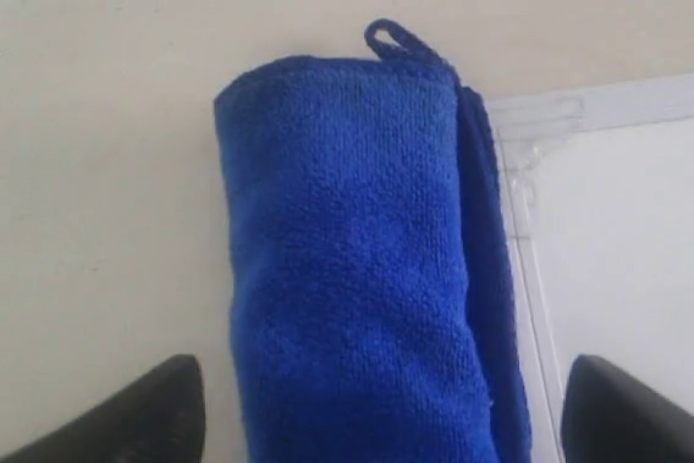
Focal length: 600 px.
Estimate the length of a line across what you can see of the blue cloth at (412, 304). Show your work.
True span ≈ 7.4 cm
Edge pixels: (232, 310), (511, 302)
Span in the image = √((511 − 232)² + (310 − 302)²) = 279 px
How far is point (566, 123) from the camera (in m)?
0.194
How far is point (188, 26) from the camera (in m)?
0.206
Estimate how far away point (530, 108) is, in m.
0.195
